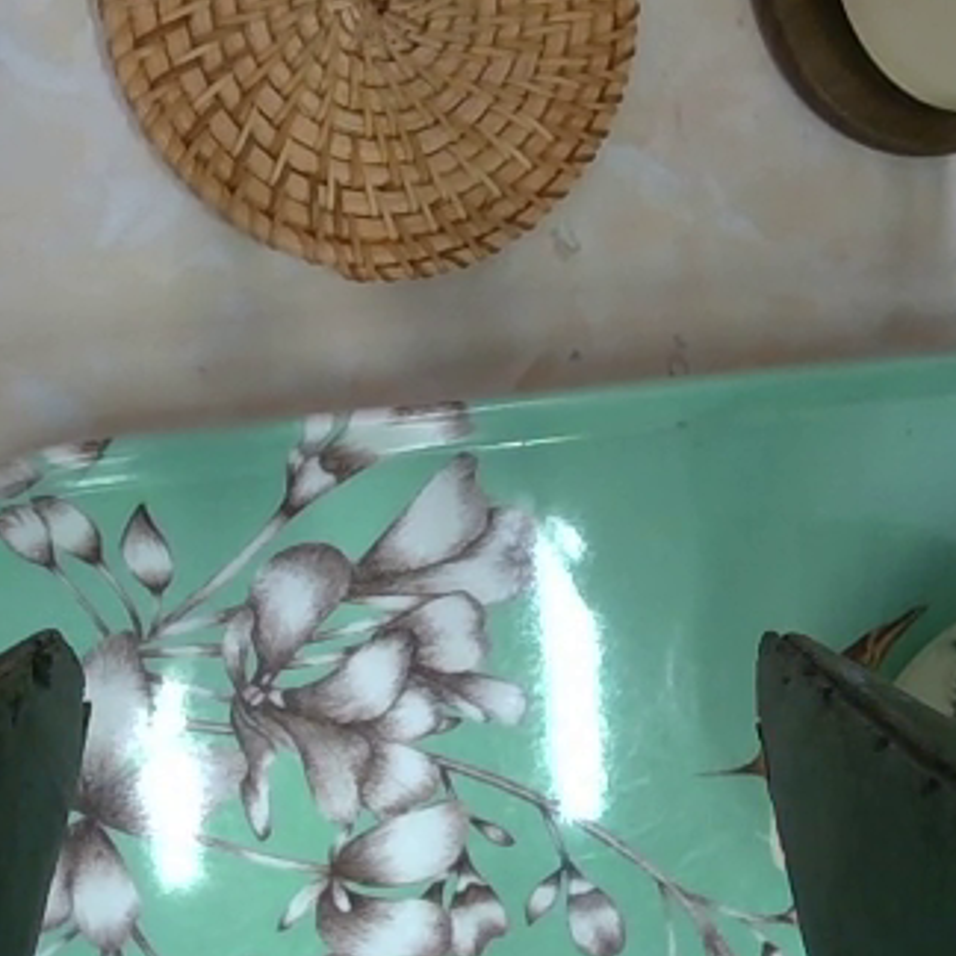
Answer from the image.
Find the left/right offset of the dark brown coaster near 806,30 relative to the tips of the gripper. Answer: 0.082 m to the right
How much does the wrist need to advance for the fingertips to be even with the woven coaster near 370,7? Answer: 0.137 m
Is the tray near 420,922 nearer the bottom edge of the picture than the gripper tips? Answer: yes
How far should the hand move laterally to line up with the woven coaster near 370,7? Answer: 0.011 m to the left
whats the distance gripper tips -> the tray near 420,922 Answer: 0.134 m
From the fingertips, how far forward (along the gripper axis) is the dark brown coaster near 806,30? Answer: 0.158 m
